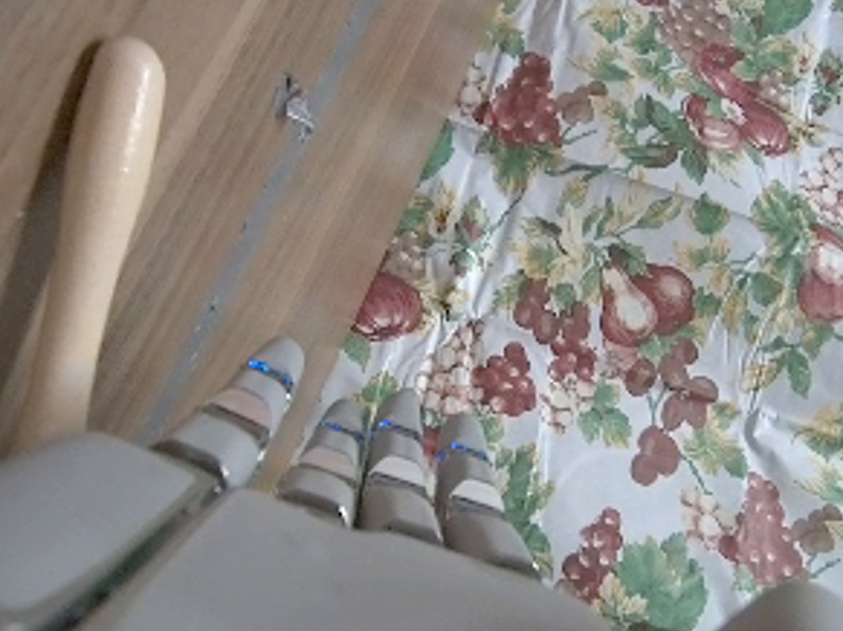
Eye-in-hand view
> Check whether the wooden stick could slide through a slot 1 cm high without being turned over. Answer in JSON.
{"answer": false}
